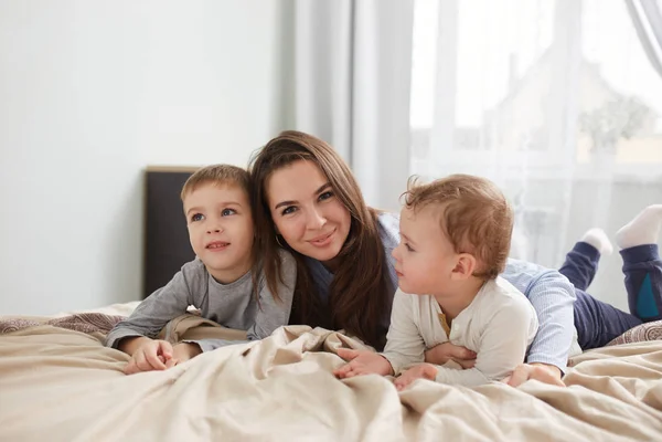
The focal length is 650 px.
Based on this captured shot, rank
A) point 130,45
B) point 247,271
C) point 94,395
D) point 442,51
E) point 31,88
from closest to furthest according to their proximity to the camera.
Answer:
1. point 94,395
2. point 247,271
3. point 31,88
4. point 130,45
5. point 442,51

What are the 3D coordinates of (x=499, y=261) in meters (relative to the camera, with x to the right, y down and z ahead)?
(0.31, 0.07, 1.20)

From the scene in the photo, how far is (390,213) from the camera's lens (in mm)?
1616

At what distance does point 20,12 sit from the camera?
75.9 inches

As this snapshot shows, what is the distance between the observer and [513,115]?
271cm

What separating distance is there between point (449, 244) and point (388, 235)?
35 cm

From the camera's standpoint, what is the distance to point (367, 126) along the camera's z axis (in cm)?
306

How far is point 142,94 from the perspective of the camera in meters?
2.42

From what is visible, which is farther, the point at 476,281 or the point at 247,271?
the point at 247,271

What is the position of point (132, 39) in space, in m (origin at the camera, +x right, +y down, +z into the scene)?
(-0.72, -0.66, 2.36)

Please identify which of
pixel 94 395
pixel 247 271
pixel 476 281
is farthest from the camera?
pixel 247 271

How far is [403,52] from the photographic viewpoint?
2982mm

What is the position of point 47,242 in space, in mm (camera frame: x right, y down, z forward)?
(-906, 69, 2086)

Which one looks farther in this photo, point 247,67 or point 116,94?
point 247,67

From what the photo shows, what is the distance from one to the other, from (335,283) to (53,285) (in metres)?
1.12

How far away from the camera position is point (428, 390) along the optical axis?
99 centimetres

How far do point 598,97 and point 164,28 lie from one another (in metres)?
1.70

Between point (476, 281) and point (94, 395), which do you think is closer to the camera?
point (94, 395)

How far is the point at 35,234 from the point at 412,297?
1326 mm

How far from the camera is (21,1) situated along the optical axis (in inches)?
76.0

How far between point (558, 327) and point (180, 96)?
1.85m

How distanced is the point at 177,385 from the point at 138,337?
0.35m

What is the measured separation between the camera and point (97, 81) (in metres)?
2.22
